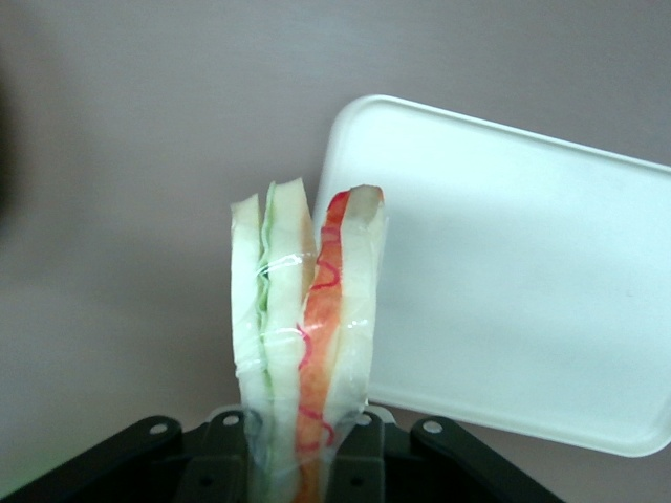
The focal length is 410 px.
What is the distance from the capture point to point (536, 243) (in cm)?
33.5

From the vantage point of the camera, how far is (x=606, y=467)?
1.340 ft

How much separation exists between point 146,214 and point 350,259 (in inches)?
11.09

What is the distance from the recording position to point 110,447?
0.103 meters

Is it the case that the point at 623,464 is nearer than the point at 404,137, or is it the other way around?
the point at 404,137

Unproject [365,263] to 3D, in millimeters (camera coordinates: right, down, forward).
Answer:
(8, 2, 128)

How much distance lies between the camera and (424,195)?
12.90 inches

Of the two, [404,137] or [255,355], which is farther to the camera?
[404,137]

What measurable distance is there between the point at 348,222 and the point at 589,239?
0.924 ft

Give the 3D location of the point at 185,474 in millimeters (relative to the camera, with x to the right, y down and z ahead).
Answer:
(-33, 47, 88)

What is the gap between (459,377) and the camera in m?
0.382

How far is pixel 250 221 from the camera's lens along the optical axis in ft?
0.470

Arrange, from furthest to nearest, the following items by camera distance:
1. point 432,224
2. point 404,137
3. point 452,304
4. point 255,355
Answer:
1. point 452,304
2. point 432,224
3. point 404,137
4. point 255,355

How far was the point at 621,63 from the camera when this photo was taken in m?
0.289

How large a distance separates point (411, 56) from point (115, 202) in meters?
0.270

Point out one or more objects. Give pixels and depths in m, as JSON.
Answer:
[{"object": "sandwich", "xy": [305, 347], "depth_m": 0.115}]

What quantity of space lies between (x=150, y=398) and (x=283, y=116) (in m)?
0.313

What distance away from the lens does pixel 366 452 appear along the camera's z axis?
0.326 ft
